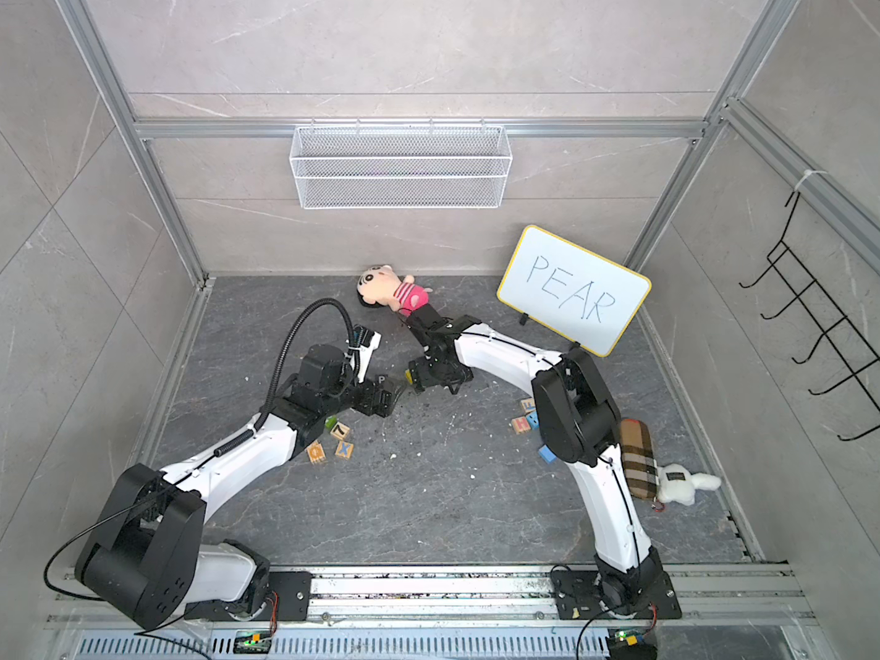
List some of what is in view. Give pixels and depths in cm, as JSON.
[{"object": "yellow framed PEAR whiteboard", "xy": [594, 302], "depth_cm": 101.9}]
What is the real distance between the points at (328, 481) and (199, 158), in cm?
75.1
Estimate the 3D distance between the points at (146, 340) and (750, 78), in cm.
135.3
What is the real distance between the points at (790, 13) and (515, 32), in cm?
46.1
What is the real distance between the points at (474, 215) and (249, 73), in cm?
58.5
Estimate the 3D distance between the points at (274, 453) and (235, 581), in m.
0.195
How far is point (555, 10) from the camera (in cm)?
78.4
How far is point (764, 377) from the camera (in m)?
0.842
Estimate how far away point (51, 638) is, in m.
0.717
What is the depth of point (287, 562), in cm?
79.0
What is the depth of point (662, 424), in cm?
95.8
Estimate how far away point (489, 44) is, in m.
0.826
